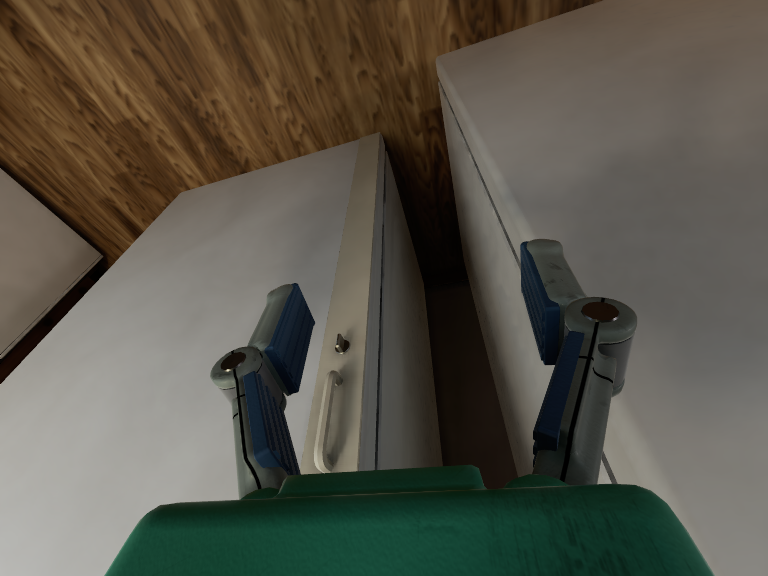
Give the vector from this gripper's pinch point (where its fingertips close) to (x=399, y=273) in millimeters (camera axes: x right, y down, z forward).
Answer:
(33, -43, 739)

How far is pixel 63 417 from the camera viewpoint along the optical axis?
21.08 inches

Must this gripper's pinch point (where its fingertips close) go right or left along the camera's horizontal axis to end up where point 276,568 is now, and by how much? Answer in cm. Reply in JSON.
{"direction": "left", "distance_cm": 2.2}

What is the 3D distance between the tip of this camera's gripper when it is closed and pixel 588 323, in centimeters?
6.5

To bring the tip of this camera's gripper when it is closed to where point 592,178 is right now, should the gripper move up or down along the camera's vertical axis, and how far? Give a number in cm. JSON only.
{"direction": "up", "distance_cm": 11.6}

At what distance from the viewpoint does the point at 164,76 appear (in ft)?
3.366

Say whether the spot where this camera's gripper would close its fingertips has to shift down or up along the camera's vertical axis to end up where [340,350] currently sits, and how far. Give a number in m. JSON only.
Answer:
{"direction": "down", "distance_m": 0.086}

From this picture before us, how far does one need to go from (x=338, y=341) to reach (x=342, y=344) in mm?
11

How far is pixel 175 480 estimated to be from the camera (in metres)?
0.398

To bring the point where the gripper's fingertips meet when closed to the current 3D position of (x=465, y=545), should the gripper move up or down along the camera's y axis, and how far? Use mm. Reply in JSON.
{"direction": "down", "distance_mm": 25}

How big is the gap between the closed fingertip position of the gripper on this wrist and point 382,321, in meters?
0.451

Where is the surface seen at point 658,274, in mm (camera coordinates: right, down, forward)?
(199, -10, 230)

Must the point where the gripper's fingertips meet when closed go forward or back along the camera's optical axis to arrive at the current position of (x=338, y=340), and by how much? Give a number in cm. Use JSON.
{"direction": "forward", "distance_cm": 32.6}

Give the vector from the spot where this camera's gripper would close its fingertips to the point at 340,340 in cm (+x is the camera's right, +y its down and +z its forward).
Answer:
(-7.2, 7.2, 32.9)

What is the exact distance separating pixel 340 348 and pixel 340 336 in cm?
1.8

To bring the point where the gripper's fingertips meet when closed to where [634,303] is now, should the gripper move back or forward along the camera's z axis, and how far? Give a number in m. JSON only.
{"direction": "forward", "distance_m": 0.093}

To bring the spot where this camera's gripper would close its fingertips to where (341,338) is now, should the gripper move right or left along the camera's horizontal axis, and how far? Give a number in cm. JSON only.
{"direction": "left", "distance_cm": 7.1}

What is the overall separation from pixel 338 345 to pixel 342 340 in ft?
0.055

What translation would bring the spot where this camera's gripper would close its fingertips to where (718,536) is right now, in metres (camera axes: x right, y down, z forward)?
(0.134, 0.103, 0.009)

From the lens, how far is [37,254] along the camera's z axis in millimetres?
1292
